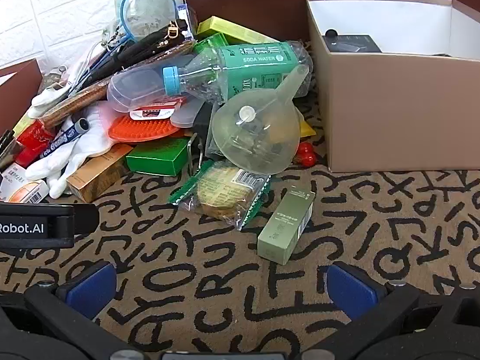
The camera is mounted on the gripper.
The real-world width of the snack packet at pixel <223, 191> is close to 60mm.
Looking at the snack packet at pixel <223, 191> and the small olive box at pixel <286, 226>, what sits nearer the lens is the small olive box.
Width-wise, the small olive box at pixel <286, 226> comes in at 27mm.
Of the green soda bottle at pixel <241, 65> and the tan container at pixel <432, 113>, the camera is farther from the green soda bottle.
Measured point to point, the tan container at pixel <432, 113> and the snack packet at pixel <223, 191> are 198mm apart.
